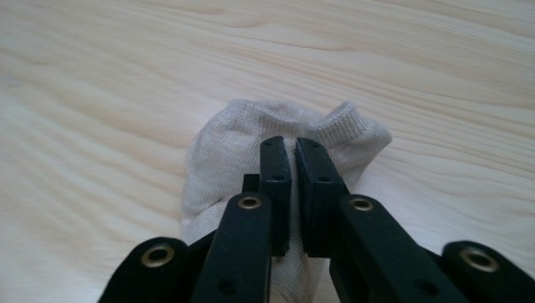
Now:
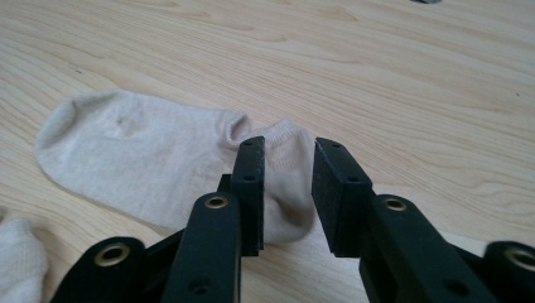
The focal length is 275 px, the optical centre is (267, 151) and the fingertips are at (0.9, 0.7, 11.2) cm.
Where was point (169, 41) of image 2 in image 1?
[121, 35]
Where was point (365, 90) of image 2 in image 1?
[358, 88]
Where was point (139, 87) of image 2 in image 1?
[81, 102]
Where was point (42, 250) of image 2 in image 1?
out of view
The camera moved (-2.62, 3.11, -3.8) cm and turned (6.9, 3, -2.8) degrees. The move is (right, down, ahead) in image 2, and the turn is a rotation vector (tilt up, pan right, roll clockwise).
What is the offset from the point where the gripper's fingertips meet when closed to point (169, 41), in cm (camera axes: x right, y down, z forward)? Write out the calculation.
In image 1: (121, 35)
Lens distortion: small
Without the rotation = (121, 35) rotated by (-6.9, -3, 2.8) degrees = (114, 63)
Parallax in x = 114 - 169 = -55 px
Pixels from centre = 114 - 267 = -153 px
Depth = (focal length × move right - pixels from centre × move ahead) / parallax = (275 × (-2.62) - (-153) × (-3.8)) / (-55) = (-720.5 - 581.4) / (-55) = -1301.9 / (-55) = 23.7 cm
Right of the camera = (x - centre x) × depth / focal length = (169 - 267) × 23.7 / 275 = -8.4 cm
Down from the camera = (y - centre y) × depth / focal length = (41 - 151) × 23.7 / 275 = -9.5 cm
From the fingertips = (right, down, depth) - fingertips = (-8.4, -9.5, 23.7) - (0.9, 0.7, 11.2) = (-9.3, -10.2, 12.5) cm
Would closing now pinch that exact spot? no
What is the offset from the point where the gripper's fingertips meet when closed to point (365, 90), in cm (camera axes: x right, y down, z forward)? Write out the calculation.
In image 1: (358, 88)
Lens distortion: small
Without the rotation = (358, 88) rotated by (-6.9, -3, 2.8) degrees = (343, 127)
Parallax in y = 127 - 90 = 37 px
Pixels from centre = 127 - 151 = -24 px
Depth = (focal length × move down - pixels from centre × move ahead) / parallax = (275 × 3.11 - (-24) × (-3.8)) / 37 = (855.25 - 91.2) / 37 = 764.05 / 37 = 20.6 cm
Right of the camera = (x - centre x) × depth / focal length = (365 - 267) × 20.6 / 275 = 7.3 cm
Down from the camera = (y - centre y) × depth / focal length = (90 - 151) × 20.6 / 275 = -4.6 cm
From the fingertips = (right, down, depth) - fingertips = (7.3, -4.6, 20.6) - (0.9, 0.7, 11.2) = (6.4, -5.3, 9.4) cm
Would closing now pinch that exact spot? no
